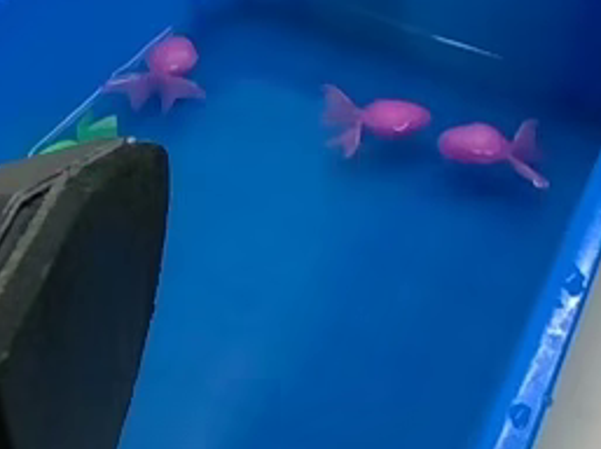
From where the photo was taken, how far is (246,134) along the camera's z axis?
0.324m

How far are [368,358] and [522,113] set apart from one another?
12.1cm

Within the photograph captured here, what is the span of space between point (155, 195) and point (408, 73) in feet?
0.855

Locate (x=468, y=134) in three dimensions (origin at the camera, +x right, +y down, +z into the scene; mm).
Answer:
(58, -31, 310)

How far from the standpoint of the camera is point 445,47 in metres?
0.343

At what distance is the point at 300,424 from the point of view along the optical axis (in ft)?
0.808

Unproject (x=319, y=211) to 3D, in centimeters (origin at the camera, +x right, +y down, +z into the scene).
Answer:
(0.7, -0.4, 29.7)

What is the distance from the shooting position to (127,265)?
0.088 metres

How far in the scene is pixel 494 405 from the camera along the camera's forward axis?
17.4 cm

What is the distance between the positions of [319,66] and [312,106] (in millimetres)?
25

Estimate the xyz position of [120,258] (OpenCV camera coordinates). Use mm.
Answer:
(-16, 3, 86)

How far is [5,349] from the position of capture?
0.063 meters

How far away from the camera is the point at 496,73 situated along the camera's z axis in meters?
0.336

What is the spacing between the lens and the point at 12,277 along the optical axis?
0.224ft

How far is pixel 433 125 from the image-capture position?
32.5 centimetres

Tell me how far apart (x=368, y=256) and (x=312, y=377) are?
46 mm
